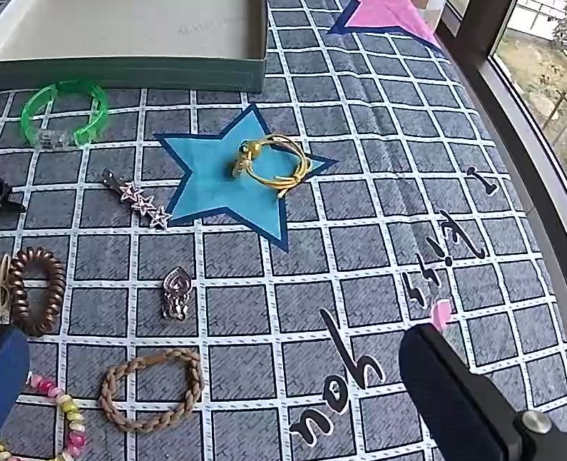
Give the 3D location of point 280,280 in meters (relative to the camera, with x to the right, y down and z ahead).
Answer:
(-0.002, 0.032, 0.281)

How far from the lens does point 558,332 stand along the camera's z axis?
0.283 metres

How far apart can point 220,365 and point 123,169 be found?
0.162 m

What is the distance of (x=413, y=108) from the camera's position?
38.3 centimetres

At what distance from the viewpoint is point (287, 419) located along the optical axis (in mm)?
236

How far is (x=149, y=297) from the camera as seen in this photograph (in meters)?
0.262

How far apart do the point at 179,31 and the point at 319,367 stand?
0.339m

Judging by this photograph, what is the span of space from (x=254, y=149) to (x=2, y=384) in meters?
0.262

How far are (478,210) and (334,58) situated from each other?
0.198 metres

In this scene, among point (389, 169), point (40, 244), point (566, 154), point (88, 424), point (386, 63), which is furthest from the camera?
point (566, 154)

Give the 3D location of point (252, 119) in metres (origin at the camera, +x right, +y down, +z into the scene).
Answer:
(-0.024, -0.090, 0.349)

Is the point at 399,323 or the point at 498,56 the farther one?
the point at 498,56

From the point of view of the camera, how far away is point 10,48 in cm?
37.1

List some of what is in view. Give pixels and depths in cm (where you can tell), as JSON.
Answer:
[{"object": "empty grey-green tray", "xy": [110, 73], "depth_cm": 33.5}, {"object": "green bangle", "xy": [65, 113]}]

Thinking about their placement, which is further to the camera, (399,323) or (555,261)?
(555,261)

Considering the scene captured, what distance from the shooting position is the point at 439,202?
329mm

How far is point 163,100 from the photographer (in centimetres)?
35.1

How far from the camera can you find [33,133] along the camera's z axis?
0.302 metres
